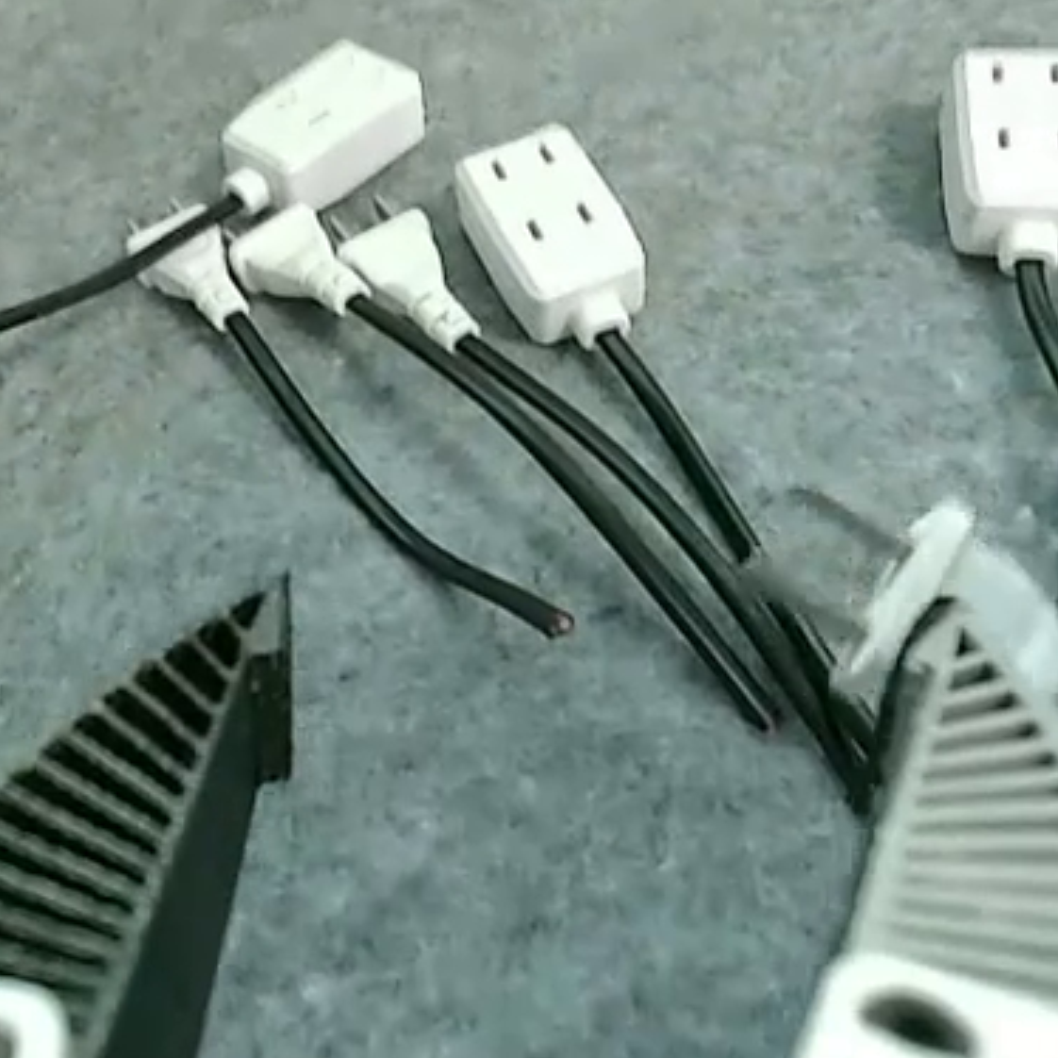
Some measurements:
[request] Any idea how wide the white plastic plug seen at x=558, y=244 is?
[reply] approx. 3 cm
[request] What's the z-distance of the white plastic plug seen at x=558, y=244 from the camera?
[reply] approx. 28 cm
